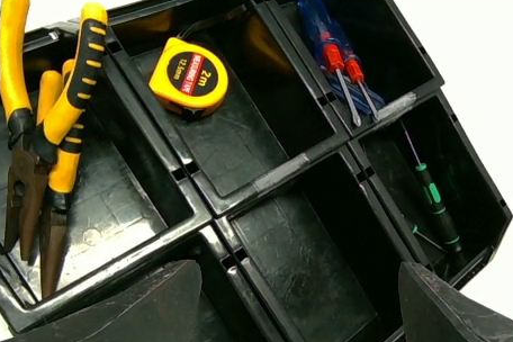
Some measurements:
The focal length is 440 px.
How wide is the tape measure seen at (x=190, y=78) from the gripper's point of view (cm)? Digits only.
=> 5.6
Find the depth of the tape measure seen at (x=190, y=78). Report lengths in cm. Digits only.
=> 34.7
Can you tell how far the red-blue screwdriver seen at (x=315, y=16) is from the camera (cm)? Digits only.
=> 39.8
